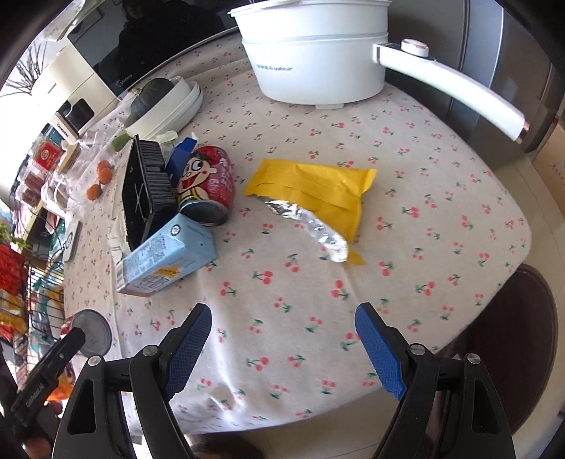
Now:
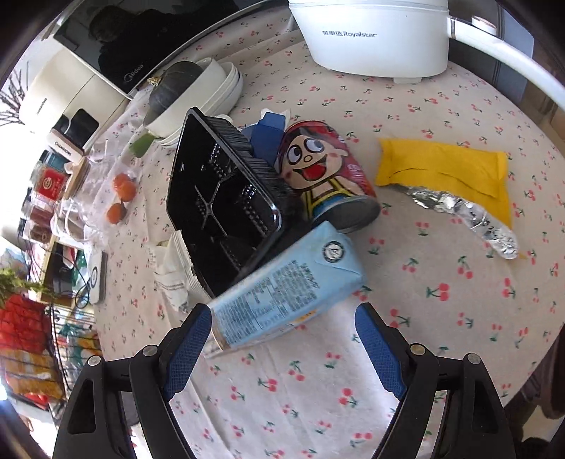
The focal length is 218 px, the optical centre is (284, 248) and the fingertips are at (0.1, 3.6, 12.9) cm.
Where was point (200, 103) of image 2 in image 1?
[163, 116]
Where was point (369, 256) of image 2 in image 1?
[222, 243]
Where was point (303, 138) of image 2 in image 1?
[194, 160]
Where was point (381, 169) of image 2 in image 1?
[252, 183]
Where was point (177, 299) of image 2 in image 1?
[116, 257]
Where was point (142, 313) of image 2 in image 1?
[97, 270]
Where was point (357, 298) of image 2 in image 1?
[206, 269]
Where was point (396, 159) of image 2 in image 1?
[261, 175]
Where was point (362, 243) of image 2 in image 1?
[221, 234]
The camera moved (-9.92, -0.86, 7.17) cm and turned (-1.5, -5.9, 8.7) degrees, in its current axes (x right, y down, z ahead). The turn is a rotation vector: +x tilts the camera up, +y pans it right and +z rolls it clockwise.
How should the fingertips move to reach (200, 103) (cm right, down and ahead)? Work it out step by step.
Same point in image 1: (163, 116)
Lens distortion: large, but it has little effect on this depth
Without the rotation = (163, 116) rotated by (1.5, 5.9, -8.7) degrees = (171, 133)
Parallax in y = 133 − 103 = 30 px
Pixels from centre = 133 − 248 = -115 px
Depth = (focal length × move down − pixels from centre × move ahead) / parallax = (218 × (-0.86) − (-115) × 7.17) / 30 = (-187.48 − (-824.55)) / 30 = 637.07 / 30 = 21.2 cm
Right of the camera ≈ -10.5 cm
Down from the camera ≈ -18.1 cm
Offset = (right, down, depth) − fingertips = (-10.5, -18.1, 21.2) − (0.1, 3.6, 12.9) = (-10.6, -21.7, 8.3) cm
Would the fingertips close on that exact spot? no
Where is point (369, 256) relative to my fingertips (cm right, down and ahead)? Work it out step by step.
Same point in image 1: (222, 243)
Lens distortion: small
Without the rotation = (222, 243) rotated by (1.5, 5.9, -8.7) degrees = (245, 245)
Parallax in x = 245 − 369 = -124 px
Pixels from centre = 245 − 284 = -39 px
Depth = (focal length × move right − pixels from centre × move ahead) / parallax = (218 × (-9.92) − (-39) × 7.17) / (-124) = (-2162.56 − (-279.63)) / (-124) = -1882.93 / (-124) = 15.2 cm
Right of the camera ≈ 6.3 cm
Down from the camera ≈ 0.6 cm
Offset = (right, down, depth) − fingertips = (6.3, 0.6, 15.2) − (0.1, 3.6, 12.9) = (6.2, -3.0, 2.3) cm
Would the fingertips close on that exact spot? no
